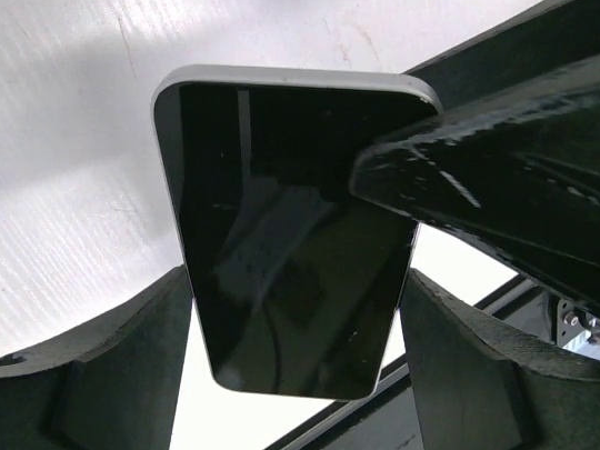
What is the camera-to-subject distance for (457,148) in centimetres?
9.1

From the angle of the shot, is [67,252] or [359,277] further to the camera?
[67,252]

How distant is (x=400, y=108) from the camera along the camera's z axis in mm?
99

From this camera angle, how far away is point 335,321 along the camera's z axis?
0.154m

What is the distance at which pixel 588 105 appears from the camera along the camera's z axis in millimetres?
77

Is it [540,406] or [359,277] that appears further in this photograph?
[359,277]

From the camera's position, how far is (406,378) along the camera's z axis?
0.365m

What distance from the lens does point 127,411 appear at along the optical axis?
9.1cm

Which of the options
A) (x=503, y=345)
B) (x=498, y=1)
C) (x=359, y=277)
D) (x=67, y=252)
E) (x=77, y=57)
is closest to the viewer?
(x=503, y=345)

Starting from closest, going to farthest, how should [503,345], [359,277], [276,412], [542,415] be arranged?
1. [542,415]
2. [503,345]
3. [359,277]
4. [276,412]

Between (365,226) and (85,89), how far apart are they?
0.134 metres

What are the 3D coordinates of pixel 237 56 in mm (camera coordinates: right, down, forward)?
(-29, -78, 202)

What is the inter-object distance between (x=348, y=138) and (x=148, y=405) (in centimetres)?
8.0

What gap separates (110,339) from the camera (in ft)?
0.284

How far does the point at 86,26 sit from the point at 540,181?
0.172 meters

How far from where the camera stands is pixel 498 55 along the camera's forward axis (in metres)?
0.117

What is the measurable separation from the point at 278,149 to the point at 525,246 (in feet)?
0.206

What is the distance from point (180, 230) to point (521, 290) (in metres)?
0.364

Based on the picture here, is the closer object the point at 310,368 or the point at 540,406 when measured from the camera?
the point at 540,406

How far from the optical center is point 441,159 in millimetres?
93

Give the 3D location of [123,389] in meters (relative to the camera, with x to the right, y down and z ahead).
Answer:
(-0.037, 0.034, 0.090)

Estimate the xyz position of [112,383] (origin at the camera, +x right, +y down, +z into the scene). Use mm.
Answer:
(-37, 31, 85)
